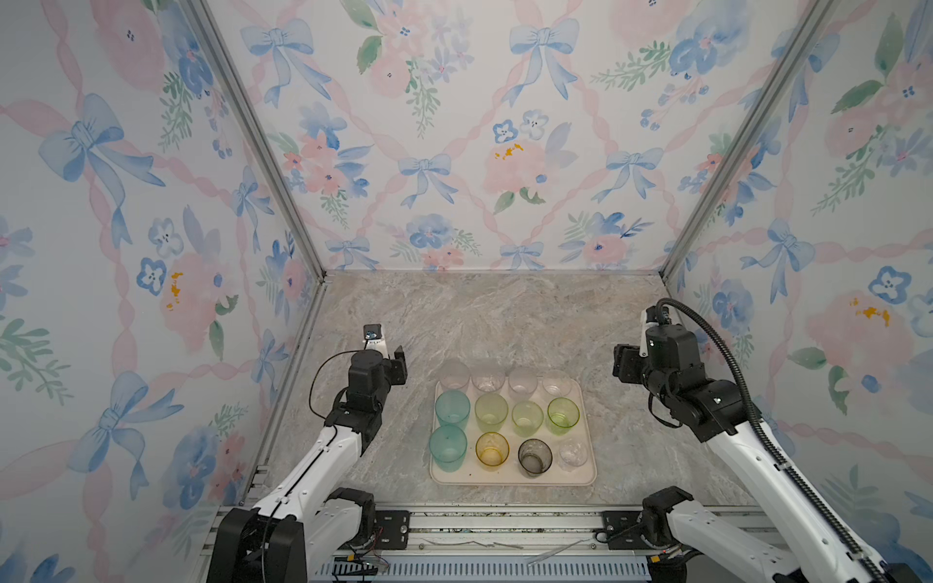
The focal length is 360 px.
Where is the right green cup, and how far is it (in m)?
(563, 412), 0.906 m
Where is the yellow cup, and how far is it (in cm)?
(492, 450), 85.7 cm
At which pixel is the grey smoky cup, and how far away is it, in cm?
(535, 457), 84.5 cm
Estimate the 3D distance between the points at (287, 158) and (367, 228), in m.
0.28
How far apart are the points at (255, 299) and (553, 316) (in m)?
0.83
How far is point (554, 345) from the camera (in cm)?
106.5
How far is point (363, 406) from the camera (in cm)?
65.2
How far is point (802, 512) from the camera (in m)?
0.41
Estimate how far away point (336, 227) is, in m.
1.15
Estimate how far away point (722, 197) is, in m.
1.02
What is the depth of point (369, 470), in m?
0.83
